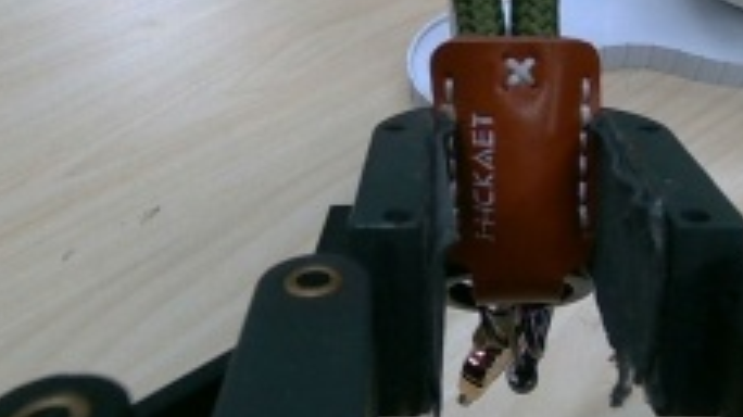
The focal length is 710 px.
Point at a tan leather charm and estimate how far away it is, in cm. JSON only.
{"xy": [513, 83], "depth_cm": 9.1}
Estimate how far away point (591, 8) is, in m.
0.313
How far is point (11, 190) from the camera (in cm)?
28.4
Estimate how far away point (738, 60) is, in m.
0.291
